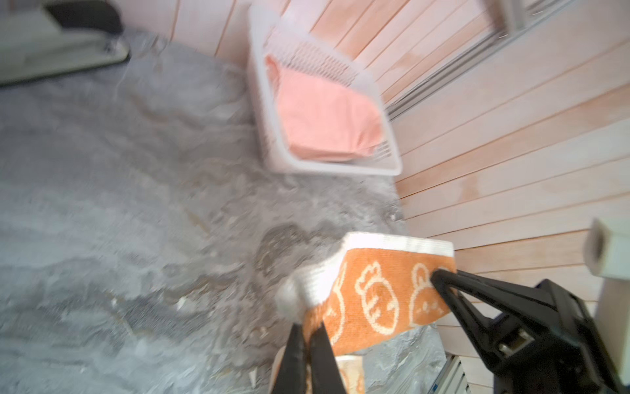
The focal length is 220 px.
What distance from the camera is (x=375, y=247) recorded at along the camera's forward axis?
19.8 centimetres

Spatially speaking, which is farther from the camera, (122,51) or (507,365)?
(122,51)

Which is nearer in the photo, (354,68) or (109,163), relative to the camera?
(109,163)

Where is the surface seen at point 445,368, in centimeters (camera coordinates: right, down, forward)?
(36.5, 41.5, 58.8)

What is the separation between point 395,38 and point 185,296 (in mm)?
606

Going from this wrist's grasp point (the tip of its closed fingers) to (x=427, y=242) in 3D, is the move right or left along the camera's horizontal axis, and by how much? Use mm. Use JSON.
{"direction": "right", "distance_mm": 113}

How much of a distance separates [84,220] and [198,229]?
11.0cm

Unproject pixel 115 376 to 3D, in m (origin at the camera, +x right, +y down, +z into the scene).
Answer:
(-0.188, 0.157, 0.212)

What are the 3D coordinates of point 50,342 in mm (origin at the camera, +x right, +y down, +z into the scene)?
(-229, 115, 194)

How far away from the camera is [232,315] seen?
29.4cm

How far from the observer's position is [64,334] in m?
0.200

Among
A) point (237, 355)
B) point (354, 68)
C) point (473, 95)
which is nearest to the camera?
point (237, 355)

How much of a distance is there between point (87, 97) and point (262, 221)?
257 mm

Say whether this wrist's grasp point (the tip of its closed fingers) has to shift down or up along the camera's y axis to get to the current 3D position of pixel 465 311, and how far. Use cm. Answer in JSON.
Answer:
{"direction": "down", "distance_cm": 4.2}

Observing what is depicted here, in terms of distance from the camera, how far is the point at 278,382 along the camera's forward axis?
63 mm

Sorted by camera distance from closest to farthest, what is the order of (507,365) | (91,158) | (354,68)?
1. (507,365)
2. (91,158)
3. (354,68)

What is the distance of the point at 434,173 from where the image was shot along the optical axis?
679 mm

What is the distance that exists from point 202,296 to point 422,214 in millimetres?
665

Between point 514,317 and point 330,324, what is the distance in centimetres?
14.5

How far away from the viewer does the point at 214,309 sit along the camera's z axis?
28.2 cm

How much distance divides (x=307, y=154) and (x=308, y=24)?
0.721 feet

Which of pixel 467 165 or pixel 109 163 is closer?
pixel 109 163

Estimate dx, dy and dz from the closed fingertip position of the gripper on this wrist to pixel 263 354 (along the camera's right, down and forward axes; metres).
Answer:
(-0.063, 0.145, 0.211)

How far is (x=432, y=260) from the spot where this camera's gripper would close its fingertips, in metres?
0.165

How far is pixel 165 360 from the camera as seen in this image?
0.783 feet

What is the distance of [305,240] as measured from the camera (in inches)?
16.02

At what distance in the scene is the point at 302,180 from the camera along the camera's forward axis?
44.4cm
